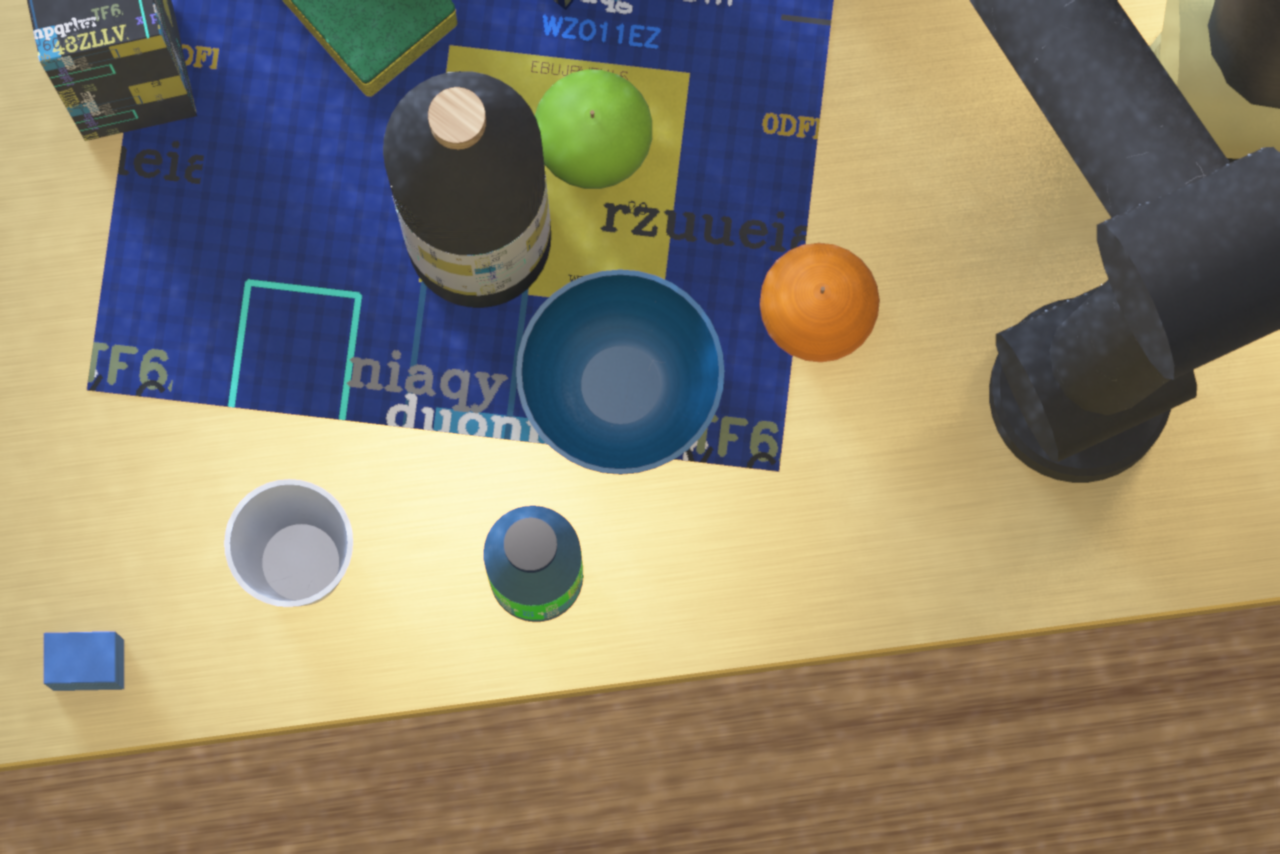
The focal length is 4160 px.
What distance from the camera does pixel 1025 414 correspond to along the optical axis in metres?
2.434

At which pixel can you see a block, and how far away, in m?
(84, 661), 2.437 m

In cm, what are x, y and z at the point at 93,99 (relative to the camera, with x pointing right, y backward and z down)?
(-32.1, -244.2, -19.2)

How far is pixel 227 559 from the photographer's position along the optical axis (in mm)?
2400

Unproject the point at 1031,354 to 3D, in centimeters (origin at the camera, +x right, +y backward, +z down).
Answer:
(22.3, -237.1, -4.1)

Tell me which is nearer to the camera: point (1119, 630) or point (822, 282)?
point (822, 282)

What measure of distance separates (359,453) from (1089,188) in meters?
0.471

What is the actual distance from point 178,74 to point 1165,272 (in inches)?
28.40

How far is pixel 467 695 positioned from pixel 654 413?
7.98 inches

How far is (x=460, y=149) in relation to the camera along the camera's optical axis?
222.8cm

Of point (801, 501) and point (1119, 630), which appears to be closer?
point (801, 501)

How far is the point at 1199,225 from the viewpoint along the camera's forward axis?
6.397 ft

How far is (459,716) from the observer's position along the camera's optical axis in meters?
3.164

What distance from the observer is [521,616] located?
2464 millimetres

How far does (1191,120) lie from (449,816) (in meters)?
1.286

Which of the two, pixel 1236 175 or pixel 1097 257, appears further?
pixel 1097 257

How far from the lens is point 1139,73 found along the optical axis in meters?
2.034

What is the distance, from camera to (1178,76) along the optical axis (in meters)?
2.381
